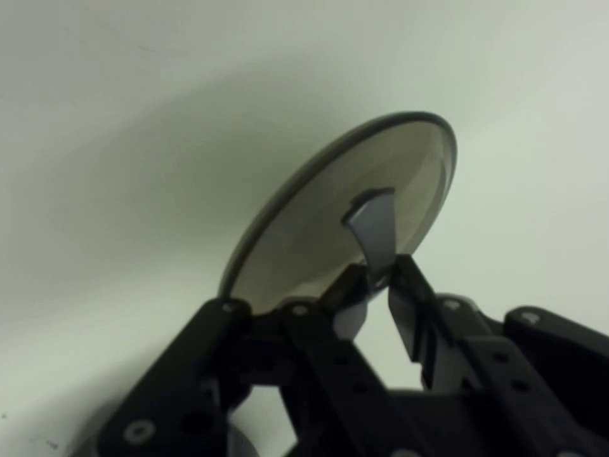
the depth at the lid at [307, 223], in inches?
5.8 in.

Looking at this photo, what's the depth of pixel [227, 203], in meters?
0.231 m.

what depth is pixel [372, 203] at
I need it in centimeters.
14.5 cm.

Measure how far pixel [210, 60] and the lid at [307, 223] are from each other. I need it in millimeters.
109 mm.

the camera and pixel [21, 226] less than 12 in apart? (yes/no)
Yes.

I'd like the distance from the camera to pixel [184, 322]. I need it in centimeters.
24.0 cm.

